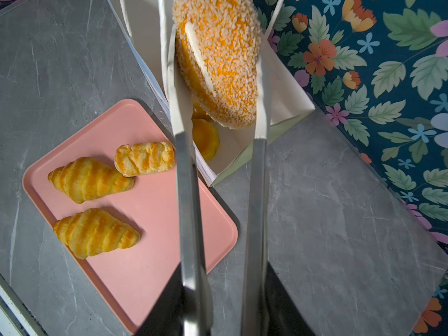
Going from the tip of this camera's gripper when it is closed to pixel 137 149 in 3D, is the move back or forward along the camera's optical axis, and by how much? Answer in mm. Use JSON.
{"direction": "forward", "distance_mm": 268}

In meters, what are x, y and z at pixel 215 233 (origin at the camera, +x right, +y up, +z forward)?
(-0.018, -0.130, 0.404)

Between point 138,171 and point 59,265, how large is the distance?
22.6cm

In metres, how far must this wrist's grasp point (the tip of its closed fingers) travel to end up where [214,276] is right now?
0.343

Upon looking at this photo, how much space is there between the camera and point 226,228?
0.409 metres

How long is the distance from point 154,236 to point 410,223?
1.983 ft

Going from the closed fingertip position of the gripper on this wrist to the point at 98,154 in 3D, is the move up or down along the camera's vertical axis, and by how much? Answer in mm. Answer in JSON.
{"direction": "up", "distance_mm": 75}

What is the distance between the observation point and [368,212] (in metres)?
0.458

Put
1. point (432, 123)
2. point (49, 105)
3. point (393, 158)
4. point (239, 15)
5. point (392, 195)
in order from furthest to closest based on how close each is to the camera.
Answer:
point (392, 195) > point (393, 158) > point (49, 105) > point (432, 123) > point (239, 15)

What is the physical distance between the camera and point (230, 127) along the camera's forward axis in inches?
4.66

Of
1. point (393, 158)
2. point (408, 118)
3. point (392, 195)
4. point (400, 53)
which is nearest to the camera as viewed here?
point (400, 53)

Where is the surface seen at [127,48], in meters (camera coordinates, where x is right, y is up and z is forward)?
(-0.228, 0.267, 0.436)

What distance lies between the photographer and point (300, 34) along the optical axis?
1.344ft

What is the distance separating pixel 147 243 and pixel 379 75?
54.2 cm

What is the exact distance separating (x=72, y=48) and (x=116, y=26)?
11.0 cm

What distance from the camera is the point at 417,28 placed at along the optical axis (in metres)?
0.272

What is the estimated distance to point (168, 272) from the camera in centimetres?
38.5

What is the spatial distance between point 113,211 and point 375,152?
612 millimetres

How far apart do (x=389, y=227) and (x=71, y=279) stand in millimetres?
701

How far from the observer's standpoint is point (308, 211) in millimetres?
440

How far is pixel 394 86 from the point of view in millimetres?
342

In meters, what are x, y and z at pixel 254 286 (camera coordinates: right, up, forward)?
(0.010, -0.036, 0.063)

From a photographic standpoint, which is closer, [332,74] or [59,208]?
[59,208]

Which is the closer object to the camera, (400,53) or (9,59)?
(400,53)

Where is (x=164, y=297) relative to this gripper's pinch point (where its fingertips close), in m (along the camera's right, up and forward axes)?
(-0.016, 0.011, -0.038)

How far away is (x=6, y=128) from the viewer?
0.384 meters

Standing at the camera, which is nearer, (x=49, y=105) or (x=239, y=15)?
(x=239, y=15)
